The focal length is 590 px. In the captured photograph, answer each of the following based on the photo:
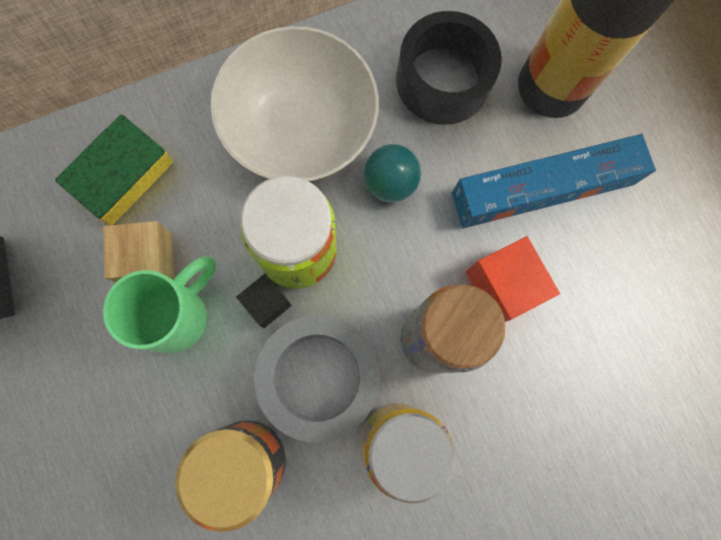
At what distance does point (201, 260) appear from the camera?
51.8 cm

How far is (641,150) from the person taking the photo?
574mm

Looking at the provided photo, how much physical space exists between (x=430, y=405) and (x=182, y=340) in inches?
9.40

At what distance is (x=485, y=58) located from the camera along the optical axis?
1.959ft

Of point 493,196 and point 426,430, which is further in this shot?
point 493,196

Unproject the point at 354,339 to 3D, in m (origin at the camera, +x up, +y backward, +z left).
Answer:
(-0.062, -0.531, 0.005)

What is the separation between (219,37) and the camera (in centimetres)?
116.1

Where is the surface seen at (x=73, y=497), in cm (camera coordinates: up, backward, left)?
(-20.9, -54.6, 26.4)

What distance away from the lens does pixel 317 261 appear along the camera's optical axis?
19.33 inches

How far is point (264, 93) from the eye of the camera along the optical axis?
612mm

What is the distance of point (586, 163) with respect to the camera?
570mm

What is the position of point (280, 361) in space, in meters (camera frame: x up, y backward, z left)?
(-0.084, -0.545, 0.074)

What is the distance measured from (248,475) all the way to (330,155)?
0.32 meters

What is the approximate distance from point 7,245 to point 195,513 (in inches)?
13.31

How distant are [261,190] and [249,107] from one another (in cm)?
17.0

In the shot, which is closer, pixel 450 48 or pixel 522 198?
pixel 522 198

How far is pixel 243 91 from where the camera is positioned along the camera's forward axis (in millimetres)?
599

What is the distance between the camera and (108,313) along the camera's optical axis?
0.49 meters

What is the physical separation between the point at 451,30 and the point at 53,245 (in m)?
0.46

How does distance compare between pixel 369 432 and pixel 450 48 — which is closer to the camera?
pixel 369 432

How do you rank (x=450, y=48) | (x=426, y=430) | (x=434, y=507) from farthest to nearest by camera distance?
(x=450, y=48) > (x=434, y=507) > (x=426, y=430)

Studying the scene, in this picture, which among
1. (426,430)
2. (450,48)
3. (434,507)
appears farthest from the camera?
(450,48)

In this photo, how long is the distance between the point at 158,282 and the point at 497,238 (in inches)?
13.11
